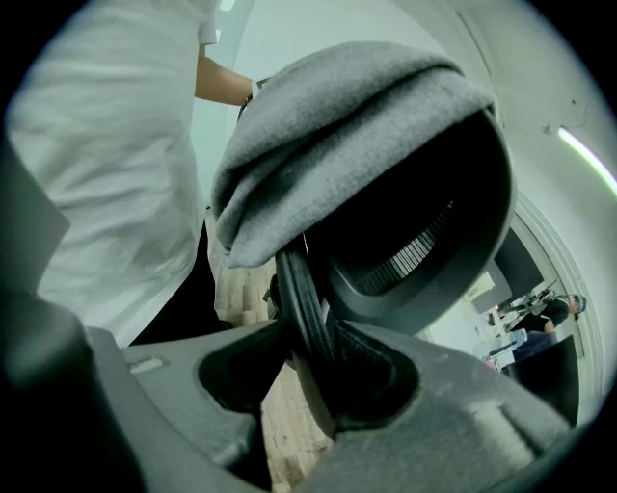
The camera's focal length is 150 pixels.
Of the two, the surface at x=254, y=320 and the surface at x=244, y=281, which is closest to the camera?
surface at x=254, y=320

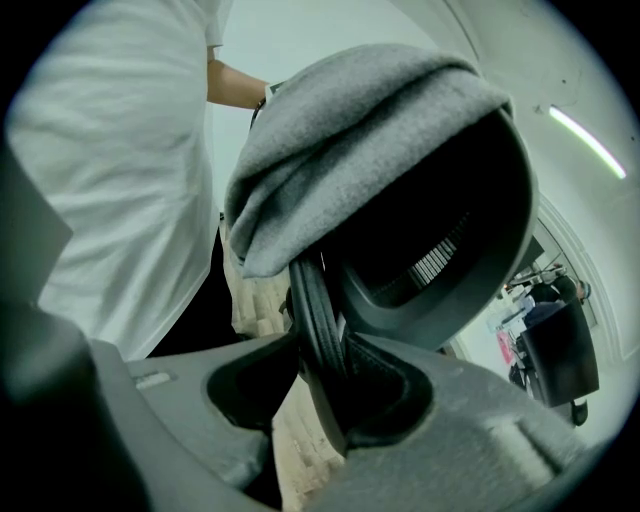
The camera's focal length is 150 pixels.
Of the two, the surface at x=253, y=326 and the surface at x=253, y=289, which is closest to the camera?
surface at x=253, y=326

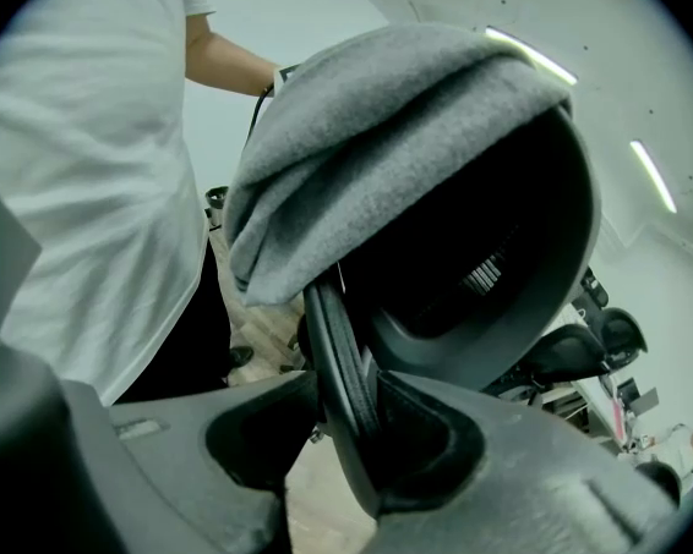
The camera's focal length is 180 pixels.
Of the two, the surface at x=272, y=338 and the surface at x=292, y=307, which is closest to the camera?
surface at x=272, y=338

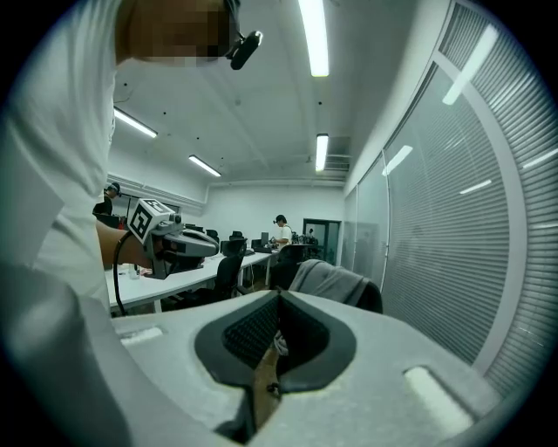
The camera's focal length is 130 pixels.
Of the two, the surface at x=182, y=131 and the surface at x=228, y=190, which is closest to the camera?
surface at x=182, y=131

